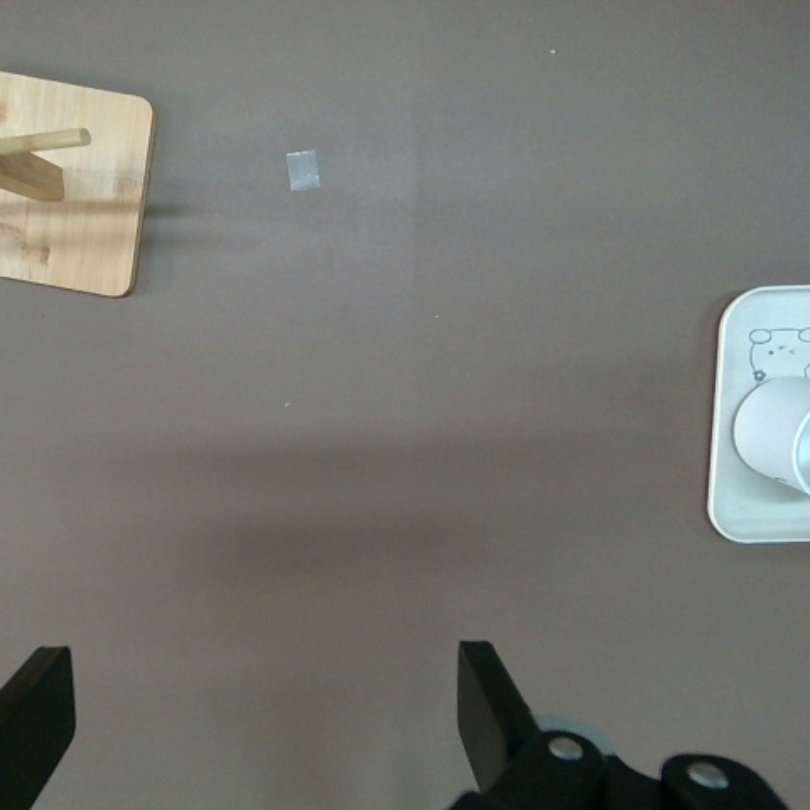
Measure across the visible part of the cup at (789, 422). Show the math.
Actual span: about 8.8 cm
Endpoints: (789, 378), (789, 485)
Span in the image = 485 - 378 = 107 px
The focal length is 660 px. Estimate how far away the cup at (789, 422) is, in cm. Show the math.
Distance from the camera = focal length * actual span / span in the image = 660 * 8.8 / 107 = 54.3 cm
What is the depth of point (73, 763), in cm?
62.3
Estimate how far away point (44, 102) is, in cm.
52.0
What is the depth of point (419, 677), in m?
0.599
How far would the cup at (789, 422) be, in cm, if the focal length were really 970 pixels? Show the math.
Distance from the camera = focal length * actual span / span in the image = 970 * 8.8 / 107 = 79.8 cm
